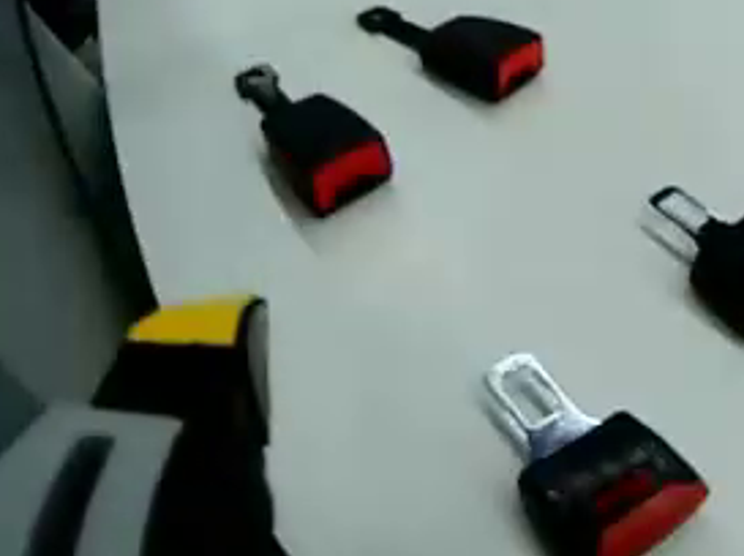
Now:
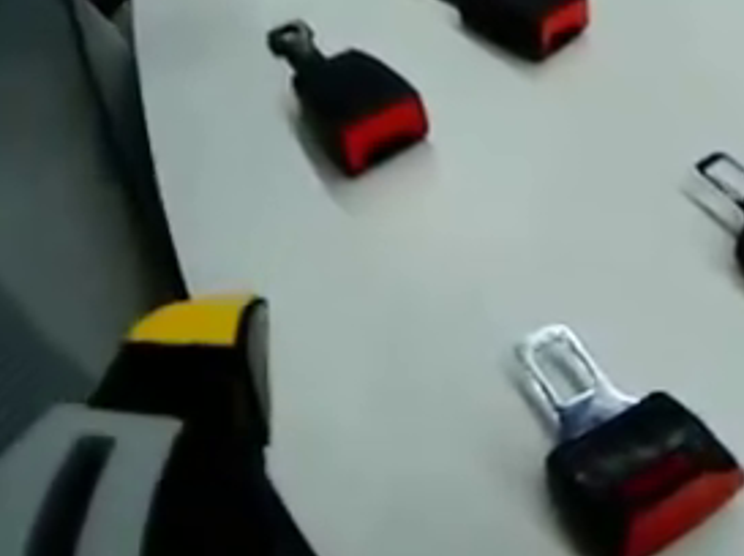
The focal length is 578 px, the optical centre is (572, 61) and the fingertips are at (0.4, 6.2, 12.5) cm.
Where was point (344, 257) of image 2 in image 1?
[317, 294]
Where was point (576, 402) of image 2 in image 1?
[543, 424]
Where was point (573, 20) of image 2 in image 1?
[529, 62]
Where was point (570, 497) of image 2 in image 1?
[542, 513]
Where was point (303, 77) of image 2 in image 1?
[271, 121]
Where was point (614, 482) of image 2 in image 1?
[582, 498]
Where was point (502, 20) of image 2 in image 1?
[461, 63]
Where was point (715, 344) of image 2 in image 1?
[673, 368]
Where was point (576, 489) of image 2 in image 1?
[547, 505]
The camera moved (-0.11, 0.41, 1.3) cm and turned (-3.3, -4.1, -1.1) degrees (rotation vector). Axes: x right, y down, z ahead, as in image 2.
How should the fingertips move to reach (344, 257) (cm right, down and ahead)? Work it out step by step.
Same point in image 1: (317, 294)
Lens distortion: too large to triangulate
Depth by eye ~ 22.1 cm
Right of the camera ~ -9.6 cm
Down from the camera ~ 8.3 cm
From the fingertips = (right, down, depth) - fingertips = (-9.6, 8.3, 22.1) - (0.4, 6.2, 12.5) = (-10.0, 2.1, 9.6) cm
Between the fingers? no
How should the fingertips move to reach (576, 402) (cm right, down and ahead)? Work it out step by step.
Same point in image 1: (543, 424)
Lens distortion: too large to triangulate
Depth by eye ~ 17.7 cm
Right of the camera ~ 0.1 cm
Down from the camera ~ 11.9 cm
From the fingertips = (right, down, depth) - fingertips = (0.1, 11.9, 17.7) - (0.4, 6.2, 12.5) = (-0.3, 5.7, 5.2) cm
Between the fingers? no
